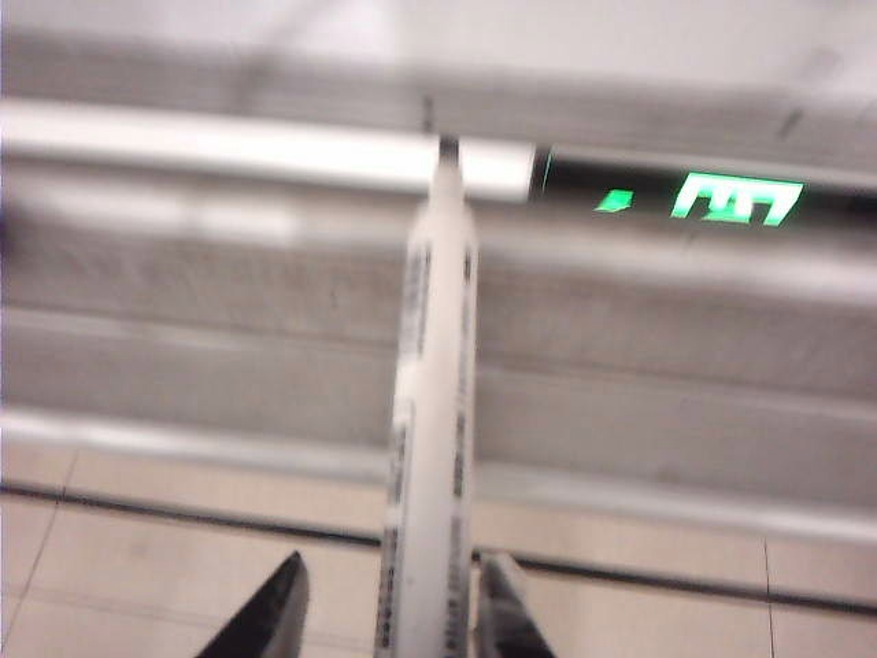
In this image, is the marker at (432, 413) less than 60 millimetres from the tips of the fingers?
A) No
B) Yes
B

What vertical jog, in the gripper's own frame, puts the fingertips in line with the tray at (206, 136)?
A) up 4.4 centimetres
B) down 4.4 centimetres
A

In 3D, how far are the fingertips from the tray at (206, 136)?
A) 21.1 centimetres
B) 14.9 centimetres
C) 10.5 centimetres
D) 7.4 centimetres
C

